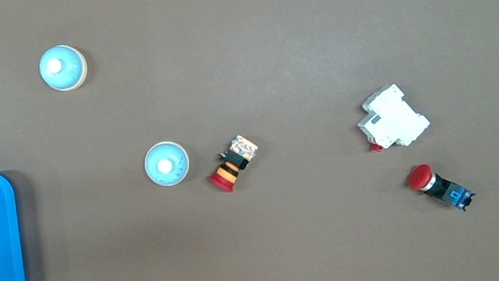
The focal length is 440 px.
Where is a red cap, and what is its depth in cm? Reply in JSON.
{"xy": [421, 175], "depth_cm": 59.2}
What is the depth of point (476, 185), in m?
0.62
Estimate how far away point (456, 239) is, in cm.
62.8
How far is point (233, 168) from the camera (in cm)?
61.1
